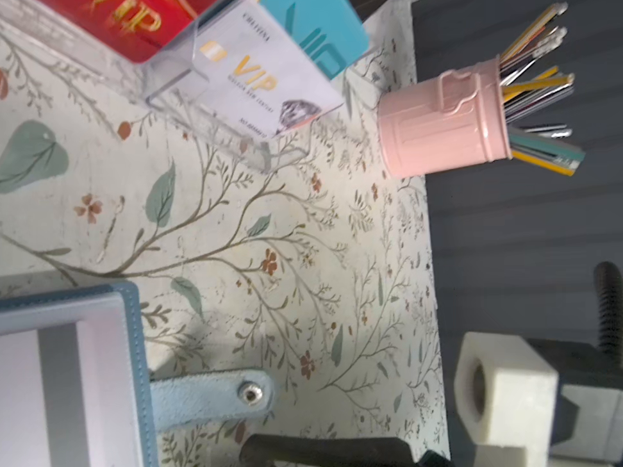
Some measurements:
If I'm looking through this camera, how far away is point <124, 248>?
Roughly 0.170 metres from the viewpoint.
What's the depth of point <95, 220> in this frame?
It's roughly 0.159 metres from the lens.
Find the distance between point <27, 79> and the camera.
Estimated at 0.142 metres.
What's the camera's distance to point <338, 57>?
The camera is 0.237 metres from point <338, 57>.
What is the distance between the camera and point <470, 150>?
0.453 metres or so.
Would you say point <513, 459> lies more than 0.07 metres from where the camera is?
yes
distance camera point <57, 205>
About 0.146 metres from the camera.
